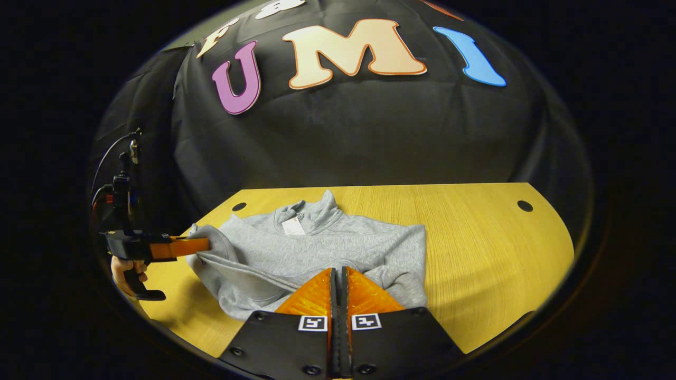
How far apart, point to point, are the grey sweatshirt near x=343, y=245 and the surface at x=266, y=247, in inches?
My estimate is 6.0 in.

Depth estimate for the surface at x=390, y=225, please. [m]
0.303 m, roughly.

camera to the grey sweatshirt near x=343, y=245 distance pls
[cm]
27.5 cm, roughly.

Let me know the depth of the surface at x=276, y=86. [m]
Around 0.384 m.

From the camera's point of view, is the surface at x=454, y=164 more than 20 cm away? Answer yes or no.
Yes.

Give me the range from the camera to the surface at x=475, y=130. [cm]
Looks like 32.4 cm.

